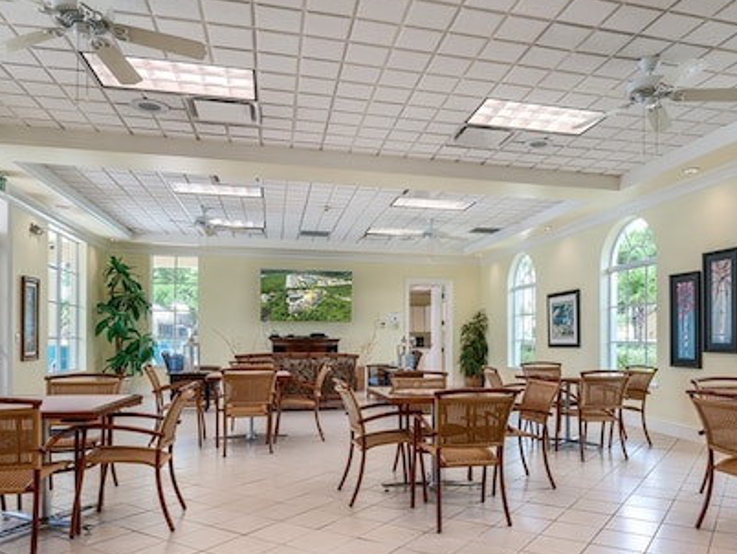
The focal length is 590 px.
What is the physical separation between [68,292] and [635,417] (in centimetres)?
896

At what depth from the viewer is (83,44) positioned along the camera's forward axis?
4245 mm

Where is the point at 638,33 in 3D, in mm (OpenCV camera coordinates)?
(1752, -1552, 3865)

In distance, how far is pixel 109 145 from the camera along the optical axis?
19.9 feet

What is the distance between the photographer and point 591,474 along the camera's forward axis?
4.74m

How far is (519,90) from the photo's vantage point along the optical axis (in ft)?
15.8

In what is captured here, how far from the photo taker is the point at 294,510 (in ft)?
12.9

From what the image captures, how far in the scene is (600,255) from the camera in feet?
27.6

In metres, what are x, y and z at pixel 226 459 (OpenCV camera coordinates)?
(-1.35, 1.77, 5.74)

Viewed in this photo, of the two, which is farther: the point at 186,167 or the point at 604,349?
the point at 604,349

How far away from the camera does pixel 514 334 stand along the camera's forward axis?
11.6 metres

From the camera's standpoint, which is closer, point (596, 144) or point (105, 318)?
point (596, 144)

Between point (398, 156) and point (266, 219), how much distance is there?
4.14 metres

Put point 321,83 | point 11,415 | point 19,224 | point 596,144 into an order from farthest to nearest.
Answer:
point 19,224
point 596,144
point 321,83
point 11,415

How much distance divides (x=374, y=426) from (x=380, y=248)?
5.43 meters

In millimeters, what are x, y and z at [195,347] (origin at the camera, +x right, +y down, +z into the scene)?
(-2505, 1068, 8953)

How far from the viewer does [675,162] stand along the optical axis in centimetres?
604

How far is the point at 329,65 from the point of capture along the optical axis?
449 centimetres

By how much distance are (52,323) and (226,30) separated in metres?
7.03

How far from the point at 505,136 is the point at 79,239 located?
7670 millimetres

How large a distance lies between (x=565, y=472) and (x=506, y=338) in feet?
23.1

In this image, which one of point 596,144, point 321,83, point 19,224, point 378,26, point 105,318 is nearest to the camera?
point 378,26

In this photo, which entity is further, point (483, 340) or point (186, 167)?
point (483, 340)
